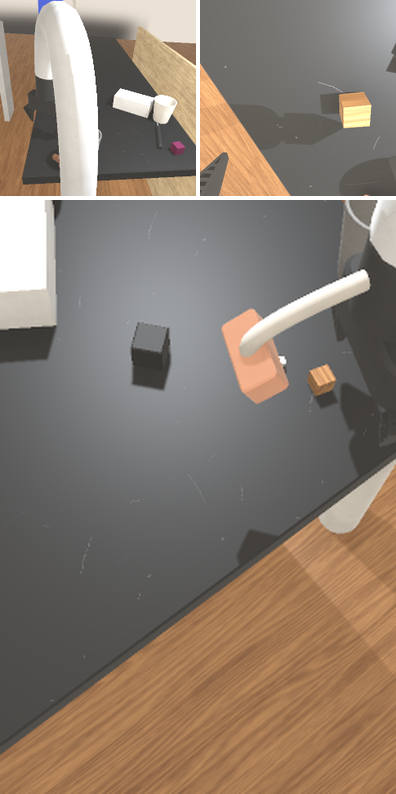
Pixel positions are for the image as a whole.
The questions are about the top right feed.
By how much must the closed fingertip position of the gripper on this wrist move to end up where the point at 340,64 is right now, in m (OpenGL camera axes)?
(0.022, 0.062, -0.006)

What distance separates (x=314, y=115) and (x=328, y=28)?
67 millimetres

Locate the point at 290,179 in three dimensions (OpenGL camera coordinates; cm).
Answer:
(-0.8, -8.4, -19.6)

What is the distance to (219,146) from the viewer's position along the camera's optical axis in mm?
1374

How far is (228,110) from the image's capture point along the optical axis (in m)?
1.201

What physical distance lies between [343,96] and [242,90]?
7.5 cm

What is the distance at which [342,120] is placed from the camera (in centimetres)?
13.8

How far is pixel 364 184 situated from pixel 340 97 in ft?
0.360

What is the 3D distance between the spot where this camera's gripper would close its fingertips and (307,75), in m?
0.056

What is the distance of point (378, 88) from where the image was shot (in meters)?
0.141

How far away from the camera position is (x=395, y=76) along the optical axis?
136mm

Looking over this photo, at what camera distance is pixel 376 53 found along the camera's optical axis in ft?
0.419

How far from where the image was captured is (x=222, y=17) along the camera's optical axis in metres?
0.117

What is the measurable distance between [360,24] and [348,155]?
113 millimetres

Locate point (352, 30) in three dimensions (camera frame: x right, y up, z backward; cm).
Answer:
(3.3, 4.1, -12.0)

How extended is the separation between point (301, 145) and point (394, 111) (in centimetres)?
8.0

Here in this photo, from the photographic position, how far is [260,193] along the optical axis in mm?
1653

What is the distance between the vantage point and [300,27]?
119mm

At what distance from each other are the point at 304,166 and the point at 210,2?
0.156m

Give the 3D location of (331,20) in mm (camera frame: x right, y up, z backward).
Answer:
(20, 47, -117)
